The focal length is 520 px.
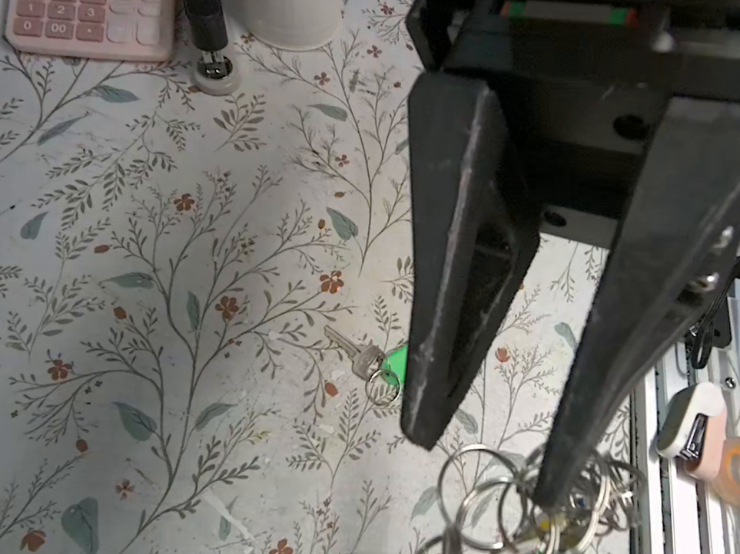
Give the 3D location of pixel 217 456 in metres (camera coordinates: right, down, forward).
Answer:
(-0.094, 0.110, 0.349)

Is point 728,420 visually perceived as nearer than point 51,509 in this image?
No

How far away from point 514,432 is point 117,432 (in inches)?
10.39

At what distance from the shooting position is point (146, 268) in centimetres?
40.7

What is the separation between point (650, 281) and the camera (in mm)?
92

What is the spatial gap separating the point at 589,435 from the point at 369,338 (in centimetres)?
29.8

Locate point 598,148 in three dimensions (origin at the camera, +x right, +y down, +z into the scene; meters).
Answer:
(0.055, -0.029, 0.119)

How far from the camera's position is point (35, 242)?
1.350 ft

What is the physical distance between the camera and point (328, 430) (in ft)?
1.182

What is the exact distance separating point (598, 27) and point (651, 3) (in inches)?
0.43

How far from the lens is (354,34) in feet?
1.737

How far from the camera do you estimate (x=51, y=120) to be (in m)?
0.459

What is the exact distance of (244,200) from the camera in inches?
17.24

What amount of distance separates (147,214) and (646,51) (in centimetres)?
39.3

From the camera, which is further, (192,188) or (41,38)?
(41,38)

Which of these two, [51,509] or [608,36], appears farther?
[51,509]

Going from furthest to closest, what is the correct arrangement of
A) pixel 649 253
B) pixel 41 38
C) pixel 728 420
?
pixel 41 38 > pixel 728 420 > pixel 649 253

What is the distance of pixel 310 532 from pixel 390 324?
14.6 cm

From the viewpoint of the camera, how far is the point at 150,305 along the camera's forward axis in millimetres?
395

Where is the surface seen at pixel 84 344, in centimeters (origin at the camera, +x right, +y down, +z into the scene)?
(-18.5, 4.4, 38.0)

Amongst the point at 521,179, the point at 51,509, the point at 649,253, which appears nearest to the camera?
the point at 649,253

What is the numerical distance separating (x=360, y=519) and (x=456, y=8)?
11.58 inches

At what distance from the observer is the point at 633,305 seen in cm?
9.3
